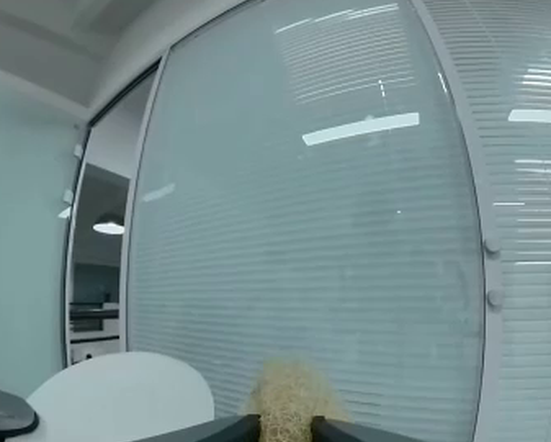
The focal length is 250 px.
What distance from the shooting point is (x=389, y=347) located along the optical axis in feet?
1.256

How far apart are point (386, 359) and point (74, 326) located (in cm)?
217.5

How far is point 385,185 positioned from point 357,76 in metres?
0.320

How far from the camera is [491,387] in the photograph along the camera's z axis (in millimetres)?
267

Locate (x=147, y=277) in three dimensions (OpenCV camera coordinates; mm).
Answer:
(-441, 176, 785)

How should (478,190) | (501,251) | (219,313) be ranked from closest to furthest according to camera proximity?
(501,251)
(478,190)
(219,313)

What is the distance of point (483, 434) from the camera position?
9.34 inches

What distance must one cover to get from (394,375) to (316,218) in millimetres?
358

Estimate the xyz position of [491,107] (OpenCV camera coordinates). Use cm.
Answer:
(44.4, -27.3, 42.2)

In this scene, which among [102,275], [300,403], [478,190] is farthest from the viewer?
[102,275]

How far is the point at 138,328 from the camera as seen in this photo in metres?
0.756

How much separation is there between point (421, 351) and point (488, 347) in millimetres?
121

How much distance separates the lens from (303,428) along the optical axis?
3.29 inches

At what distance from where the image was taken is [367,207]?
0.490m

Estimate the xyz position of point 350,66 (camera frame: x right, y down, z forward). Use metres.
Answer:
(0.187, -0.415, 0.618)

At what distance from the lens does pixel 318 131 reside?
0.601 metres

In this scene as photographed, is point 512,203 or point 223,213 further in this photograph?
point 223,213

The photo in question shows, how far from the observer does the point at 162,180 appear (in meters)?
0.874

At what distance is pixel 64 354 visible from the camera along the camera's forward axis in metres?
1.164

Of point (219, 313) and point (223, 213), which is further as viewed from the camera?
point (223, 213)

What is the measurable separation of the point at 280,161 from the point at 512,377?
2.209 feet

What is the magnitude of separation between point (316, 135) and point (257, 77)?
34.3 cm

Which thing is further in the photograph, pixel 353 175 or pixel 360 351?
pixel 353 175
